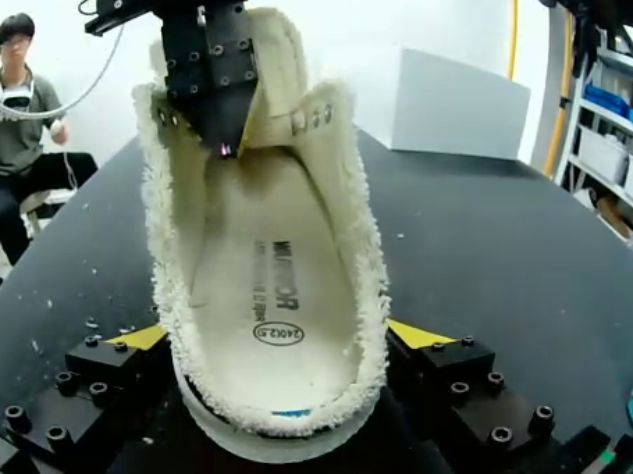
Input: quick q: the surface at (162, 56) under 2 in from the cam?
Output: No.
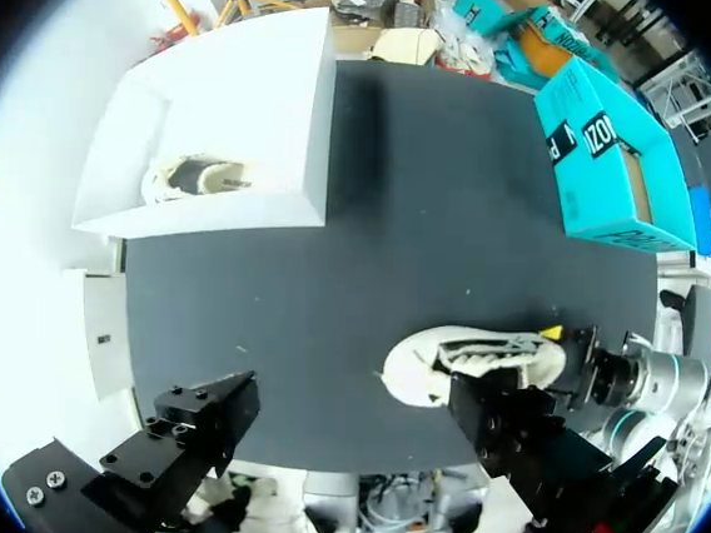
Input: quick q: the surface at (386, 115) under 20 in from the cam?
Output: Yes.
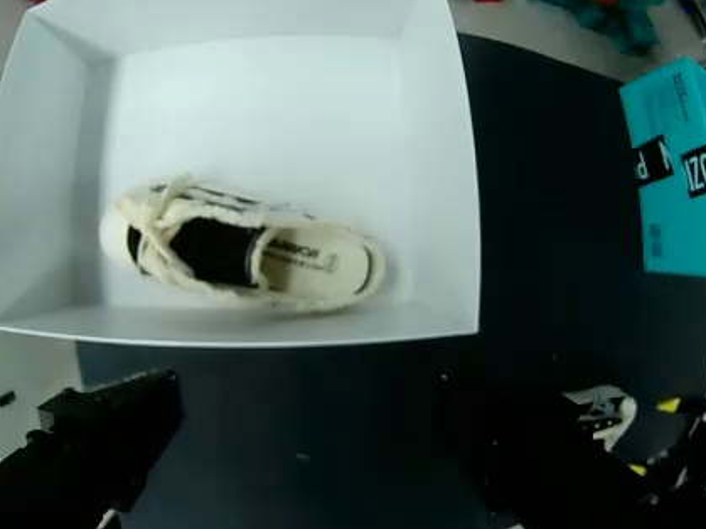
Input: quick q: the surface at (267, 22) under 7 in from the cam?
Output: No.
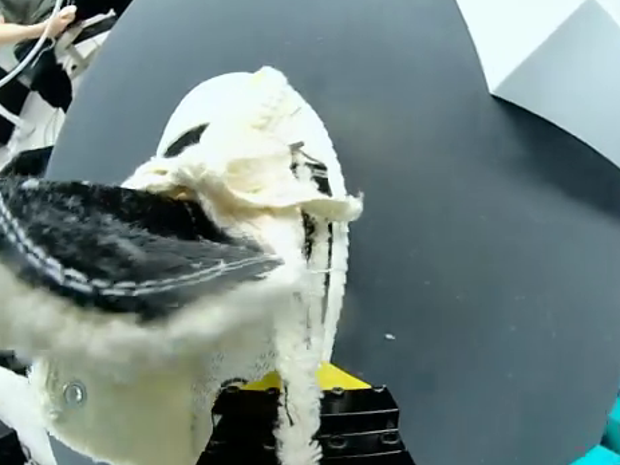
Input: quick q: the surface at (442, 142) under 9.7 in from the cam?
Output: Yes.
